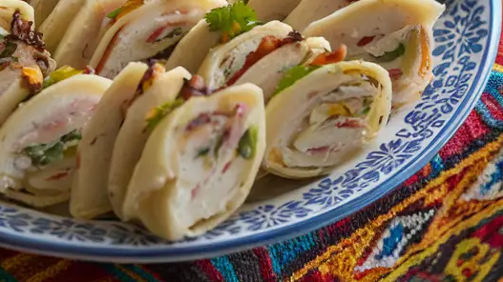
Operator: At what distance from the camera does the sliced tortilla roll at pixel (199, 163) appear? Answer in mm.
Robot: That's 654 mm.
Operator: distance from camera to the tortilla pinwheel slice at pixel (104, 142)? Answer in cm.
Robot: Around 66.4 cm.
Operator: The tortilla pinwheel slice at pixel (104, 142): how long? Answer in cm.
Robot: 5.6 cm or so.
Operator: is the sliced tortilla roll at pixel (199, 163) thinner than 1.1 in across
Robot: nope
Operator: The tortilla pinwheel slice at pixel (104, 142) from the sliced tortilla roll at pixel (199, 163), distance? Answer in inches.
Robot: ~1.3 in
